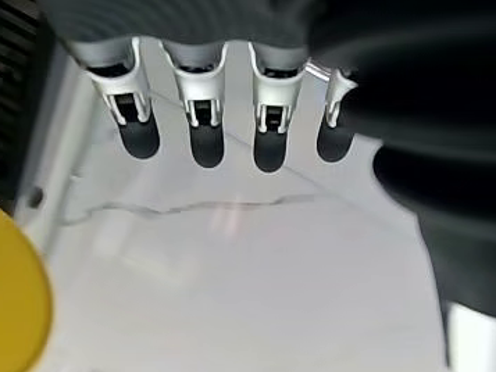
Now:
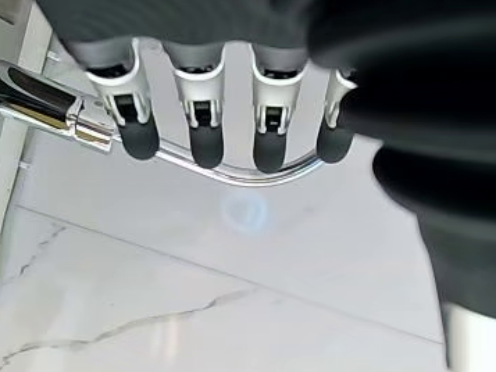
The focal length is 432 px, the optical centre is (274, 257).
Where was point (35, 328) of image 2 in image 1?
[116, 190]
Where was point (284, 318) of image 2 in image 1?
[341, 229]
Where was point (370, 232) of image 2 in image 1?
hidden
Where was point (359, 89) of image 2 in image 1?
on the gripper
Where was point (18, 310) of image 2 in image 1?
[103, 171]
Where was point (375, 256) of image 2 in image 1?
hidden
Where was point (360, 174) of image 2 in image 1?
hidden
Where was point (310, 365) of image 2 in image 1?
[356, 278]
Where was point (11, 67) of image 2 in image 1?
out of view
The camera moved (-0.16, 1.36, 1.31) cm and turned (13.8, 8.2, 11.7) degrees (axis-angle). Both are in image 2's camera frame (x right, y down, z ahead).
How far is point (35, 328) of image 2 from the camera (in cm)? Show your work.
Match in image 1: (116, 190)
Lens distortion: small
Corrected for the turn = (116, 190) rotated by (-13.8, -8.2, -11.7) degrees = (41, 336)
Disparity in y = 336 − 328 = 8 px, too small to triangulate
Estimated depth ≈ 55.4 cm
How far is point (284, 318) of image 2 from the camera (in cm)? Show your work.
Match in image 1: (341, 229)
Lens distortion: small
Corrected for the turn = (341, 229) rotated by (-13.8, -8.2, -11.7) degrees = (283, 326)
Disparity in y = 326 − 318 = 8 px, too small to triangulate
Estimated depth ≈ 59.4 cm
